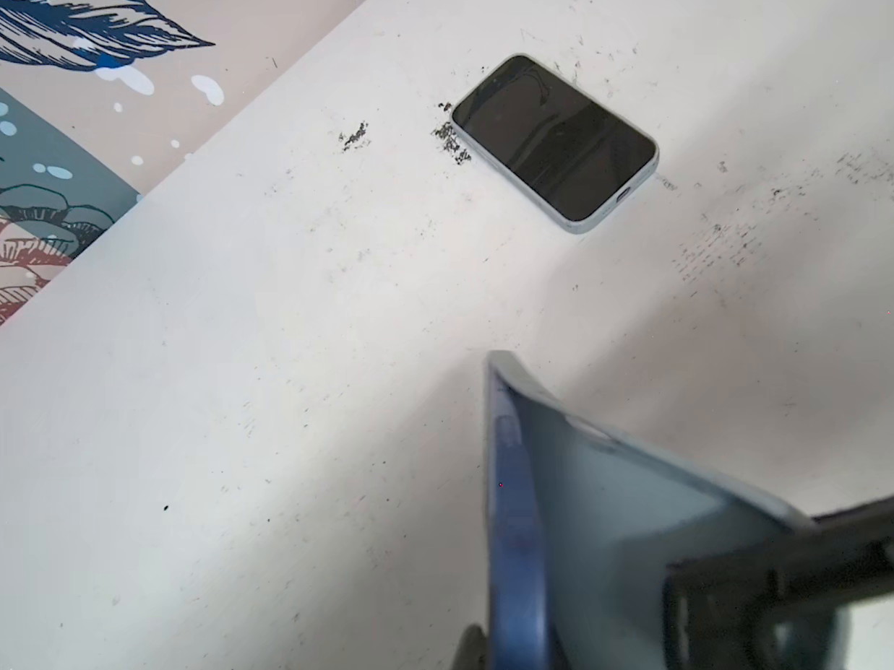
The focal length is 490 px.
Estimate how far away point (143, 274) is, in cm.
41.5
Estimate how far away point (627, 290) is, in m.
0.279
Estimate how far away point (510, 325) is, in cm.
29.2
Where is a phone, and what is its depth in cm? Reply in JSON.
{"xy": [574, 156], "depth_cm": 31.2}
